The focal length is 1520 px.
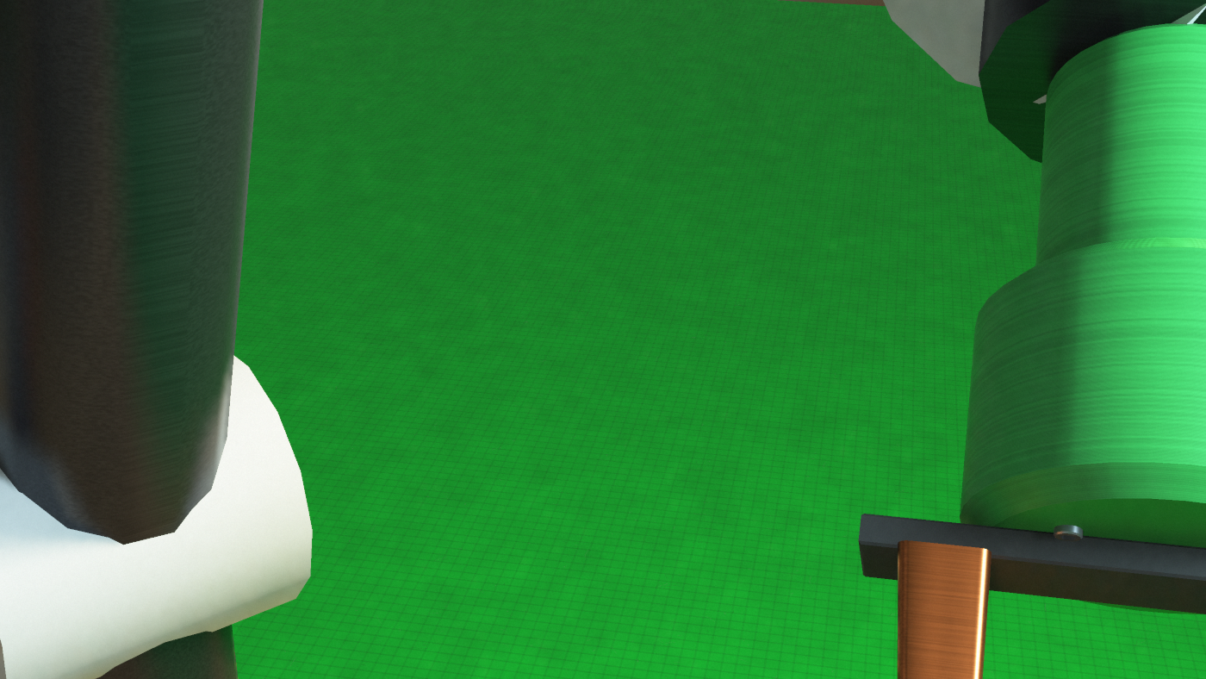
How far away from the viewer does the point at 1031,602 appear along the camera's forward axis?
187.4 centimetres

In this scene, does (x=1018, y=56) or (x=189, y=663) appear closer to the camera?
(x=1018, y=56)

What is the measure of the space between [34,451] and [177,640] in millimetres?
102

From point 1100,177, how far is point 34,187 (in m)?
0.275

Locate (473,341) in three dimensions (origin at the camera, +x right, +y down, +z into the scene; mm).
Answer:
(-215, 4, 2520)

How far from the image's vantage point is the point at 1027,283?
0.917ft

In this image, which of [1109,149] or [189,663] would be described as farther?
[189,663]

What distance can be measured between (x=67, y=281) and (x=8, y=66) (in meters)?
0.067

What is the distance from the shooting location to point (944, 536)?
27.5 centimetres

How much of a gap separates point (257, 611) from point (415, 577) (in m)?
1.361

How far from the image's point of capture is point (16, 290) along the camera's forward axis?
43.5 centimetres

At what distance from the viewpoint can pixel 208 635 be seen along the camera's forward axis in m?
0.556

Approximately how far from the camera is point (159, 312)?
0.444 metres

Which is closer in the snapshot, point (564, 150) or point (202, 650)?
point (202, 650)

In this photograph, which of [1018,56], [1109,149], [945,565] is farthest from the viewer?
[1018,56]

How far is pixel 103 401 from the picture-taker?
46.0 centimetres

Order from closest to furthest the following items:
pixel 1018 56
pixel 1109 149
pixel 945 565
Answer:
pixel 945 565
pixel 1109 149
pixel 1018 56

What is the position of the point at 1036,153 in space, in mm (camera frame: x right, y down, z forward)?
(100, -43, 349)

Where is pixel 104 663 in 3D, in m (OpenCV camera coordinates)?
(-0.172, 0.112, 0.523)

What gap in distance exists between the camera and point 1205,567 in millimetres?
264

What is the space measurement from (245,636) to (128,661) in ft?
4.295

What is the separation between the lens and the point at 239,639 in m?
1.791

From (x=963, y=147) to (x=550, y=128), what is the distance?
0.951 meters
